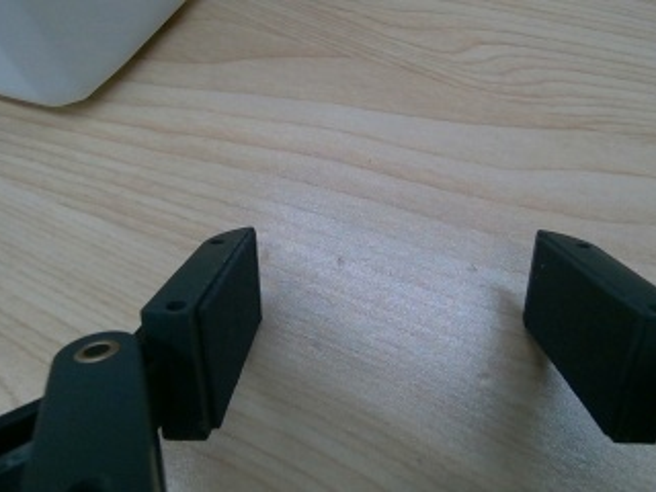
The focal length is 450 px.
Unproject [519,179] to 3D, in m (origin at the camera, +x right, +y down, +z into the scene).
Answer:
(0.055, -0.019, 0.124)

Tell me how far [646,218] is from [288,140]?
103 millimetres

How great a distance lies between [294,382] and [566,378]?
56mm

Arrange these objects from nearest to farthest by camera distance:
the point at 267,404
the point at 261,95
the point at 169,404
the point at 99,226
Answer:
the point at 169,404
the point at 267,404
the point at 99,226
the point at 261,95

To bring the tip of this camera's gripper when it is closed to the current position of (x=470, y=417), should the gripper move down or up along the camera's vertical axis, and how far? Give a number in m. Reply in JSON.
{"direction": "down", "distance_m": 0.031}

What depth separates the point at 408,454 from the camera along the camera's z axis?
0.09 m

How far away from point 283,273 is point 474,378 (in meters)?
0.05

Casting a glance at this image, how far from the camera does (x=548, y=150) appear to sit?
0.420 feet

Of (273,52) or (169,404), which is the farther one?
(273,52)

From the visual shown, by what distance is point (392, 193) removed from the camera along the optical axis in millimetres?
123

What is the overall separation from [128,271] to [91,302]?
11 millimetres

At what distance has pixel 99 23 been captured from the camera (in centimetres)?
13.2

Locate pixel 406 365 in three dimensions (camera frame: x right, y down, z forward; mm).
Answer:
(18, 27, 100)

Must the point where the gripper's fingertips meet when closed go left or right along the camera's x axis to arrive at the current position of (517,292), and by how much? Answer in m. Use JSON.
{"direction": "right", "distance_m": 0.031}

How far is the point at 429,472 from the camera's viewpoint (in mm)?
90

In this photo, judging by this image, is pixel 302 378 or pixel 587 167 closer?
pixel 302 378

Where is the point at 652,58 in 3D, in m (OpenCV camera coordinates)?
(0.112, -0.065, 0.145)

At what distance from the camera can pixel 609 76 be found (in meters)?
0.14

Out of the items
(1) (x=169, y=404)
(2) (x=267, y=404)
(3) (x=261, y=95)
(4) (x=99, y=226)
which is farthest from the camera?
(3) (x=261, y=95)

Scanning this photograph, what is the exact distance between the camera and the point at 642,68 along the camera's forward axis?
143 mm

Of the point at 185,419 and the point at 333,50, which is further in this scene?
the point at 333,50

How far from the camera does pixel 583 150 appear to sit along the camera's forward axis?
0.13 m

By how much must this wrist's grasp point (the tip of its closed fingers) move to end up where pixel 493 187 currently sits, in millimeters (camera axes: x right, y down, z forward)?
(30, -23, 11)

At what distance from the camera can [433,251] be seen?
4.49 inches

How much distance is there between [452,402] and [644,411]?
39mm

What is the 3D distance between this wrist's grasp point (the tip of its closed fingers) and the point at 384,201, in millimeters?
21

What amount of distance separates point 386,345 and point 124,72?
12.3 centimetres
